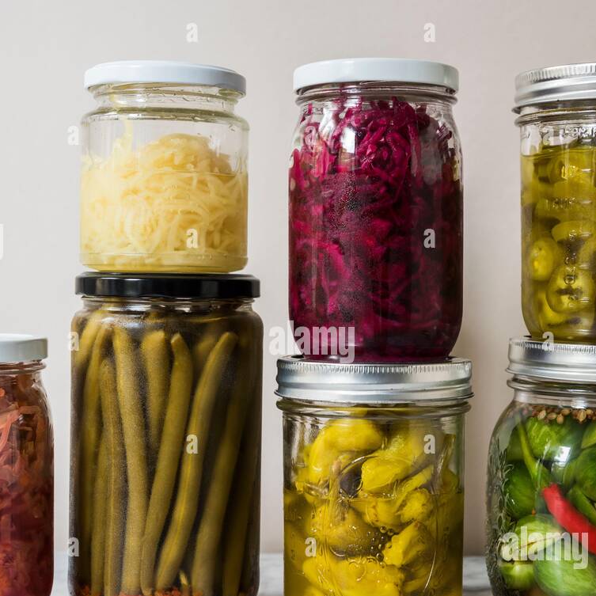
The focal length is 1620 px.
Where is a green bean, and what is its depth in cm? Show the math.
Position in the image: (130, 457)
Edges: (125, 329), (137, 593)
Span in the image = sqrt((137 - 125)**2 + (593 - 329)**2) = 264 px
Real span ~ 12.3 cm
Depth = focal length * real span / span in the image = 1620 * 12.3 / 264 = 75.5 cm
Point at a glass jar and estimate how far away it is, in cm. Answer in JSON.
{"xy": [165, 452], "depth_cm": 75.4}
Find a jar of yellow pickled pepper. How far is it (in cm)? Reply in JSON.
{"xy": [373, 498], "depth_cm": 72.0}
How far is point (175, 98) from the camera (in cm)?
76.4
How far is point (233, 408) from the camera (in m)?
0.766
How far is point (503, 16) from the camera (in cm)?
89.4
